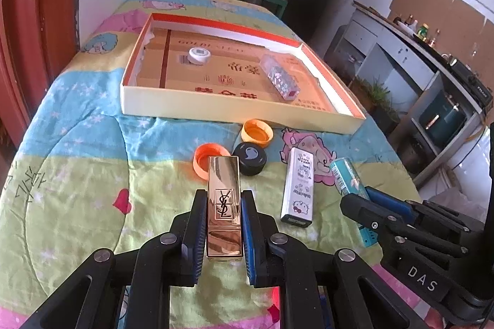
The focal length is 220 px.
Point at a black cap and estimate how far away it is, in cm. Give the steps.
Location: (252, 158)
Opposite edges: (243, 142), (257, 173)
Apparent size = √((257 − 243)² + (173 − 142)²) = 34 px
True size ≈ 3.0 cm
Distance = focal length × true size / apparent size = 220 × 3.0 / 34 = 19.4 cm
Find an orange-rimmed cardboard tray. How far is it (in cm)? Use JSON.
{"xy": [161, 57], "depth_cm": 27.0}
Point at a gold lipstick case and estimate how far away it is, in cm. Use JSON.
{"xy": [224, 244], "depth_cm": 10.0}
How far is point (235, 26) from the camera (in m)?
0.357
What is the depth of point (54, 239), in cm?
10.0
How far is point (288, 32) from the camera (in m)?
0.569
